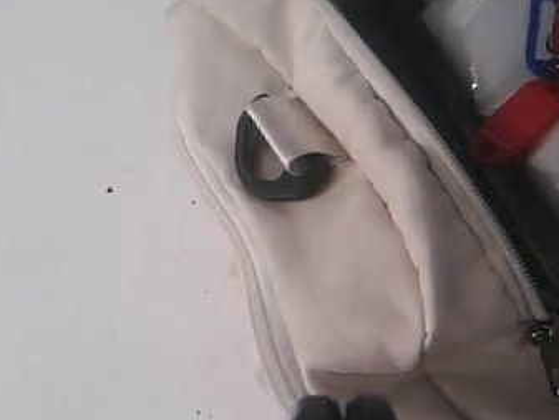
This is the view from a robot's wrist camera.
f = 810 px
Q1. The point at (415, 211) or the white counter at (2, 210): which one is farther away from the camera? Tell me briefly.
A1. The farther one is the white counter at (2, 210).

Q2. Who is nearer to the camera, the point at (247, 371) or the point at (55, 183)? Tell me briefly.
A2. The point at (247, 371) is in front.

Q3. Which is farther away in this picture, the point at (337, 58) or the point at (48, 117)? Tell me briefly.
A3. The more distant is the point at (48, 117).

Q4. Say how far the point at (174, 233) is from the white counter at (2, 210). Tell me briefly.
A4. Approximately 4.6 inches.

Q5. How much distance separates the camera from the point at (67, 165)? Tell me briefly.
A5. 19.6 inches, roughly.

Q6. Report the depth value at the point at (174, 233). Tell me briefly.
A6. The point at (174, 233) sits about 17.8 inches away.

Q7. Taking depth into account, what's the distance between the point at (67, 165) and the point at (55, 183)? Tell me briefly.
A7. ~0.5 inches

